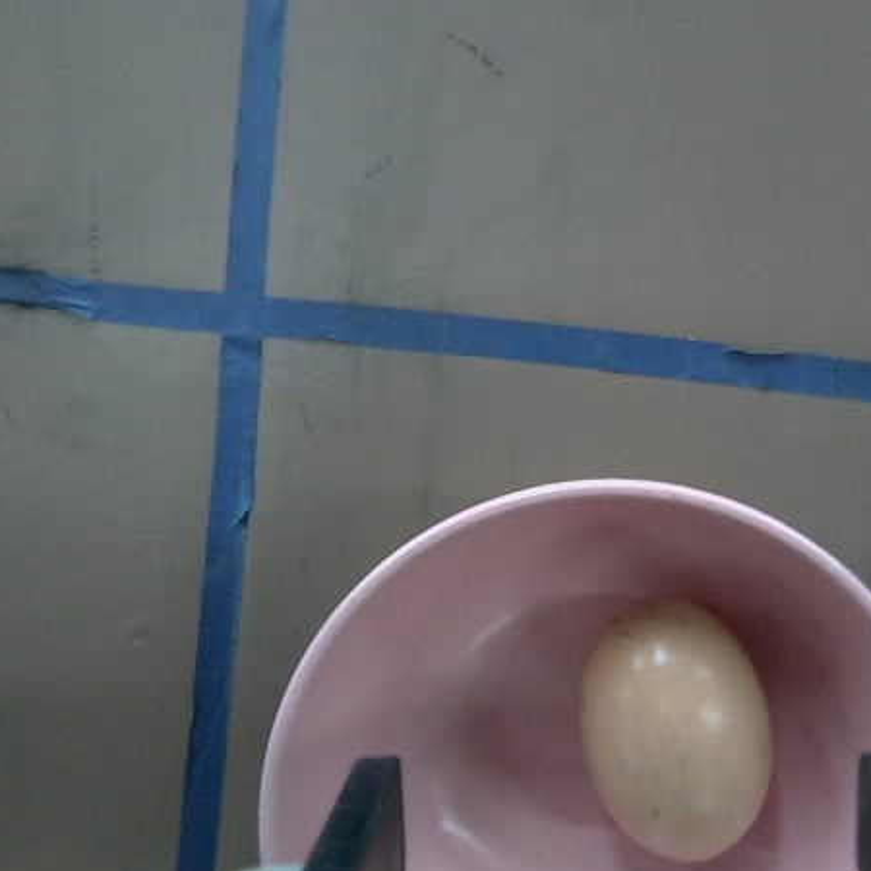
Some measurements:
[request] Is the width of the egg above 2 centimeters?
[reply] Yes.
